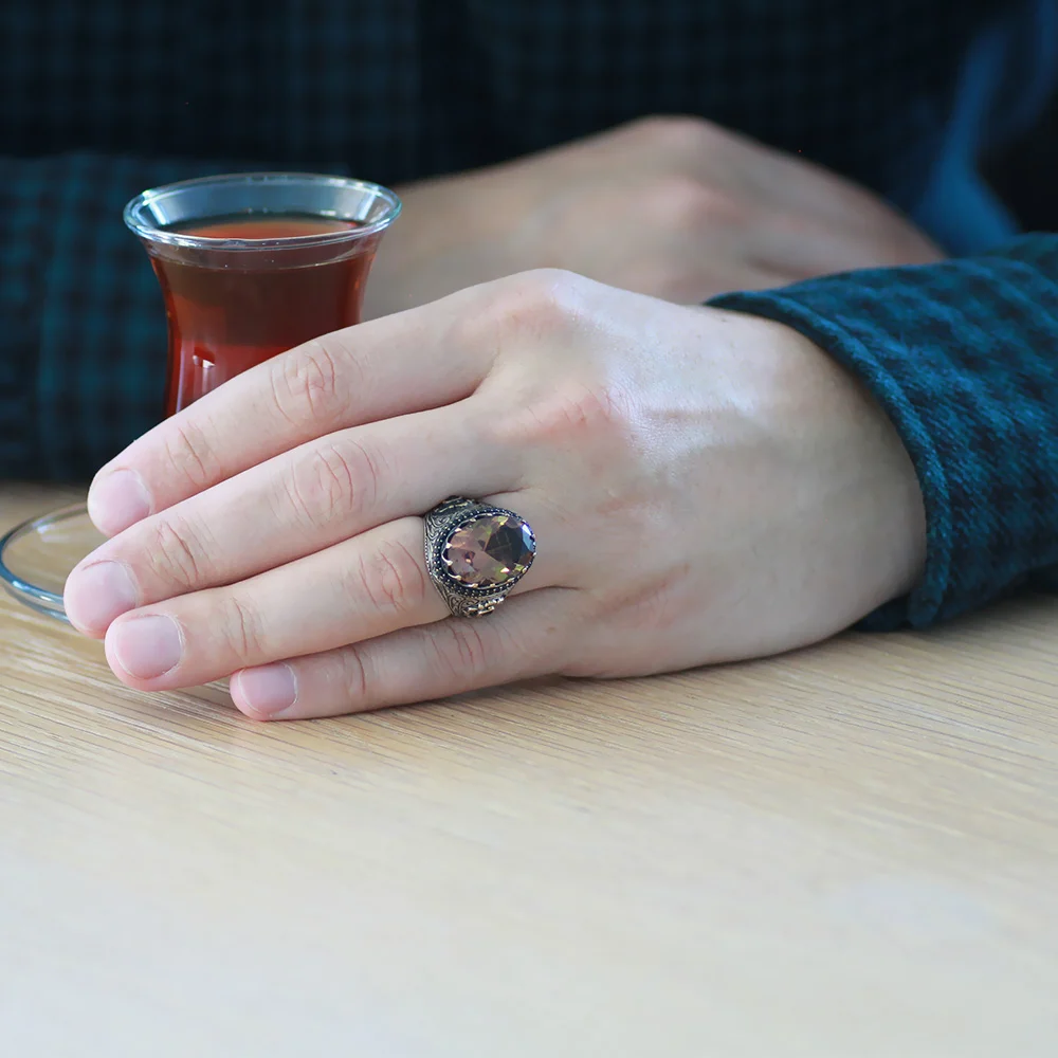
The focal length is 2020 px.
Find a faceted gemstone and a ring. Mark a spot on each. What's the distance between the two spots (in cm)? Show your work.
Faceted gemstone: at (489, 551), depth ≈ 36.8 cm
Ring: at (476, 553), depth ≈ 36.8 cm
Offset across the image ≈ 0.2 cm
Depth offset = 36.8 - 36.8 = 0.0 cm
Straight-line distance = sqrt(offset across the image^2 + depth offset^2) = sqrt(0.2^2 + 0.0^2) = 0.2 cm
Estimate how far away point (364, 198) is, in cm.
41.0
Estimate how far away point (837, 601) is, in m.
0.40
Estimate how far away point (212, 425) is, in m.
0.38
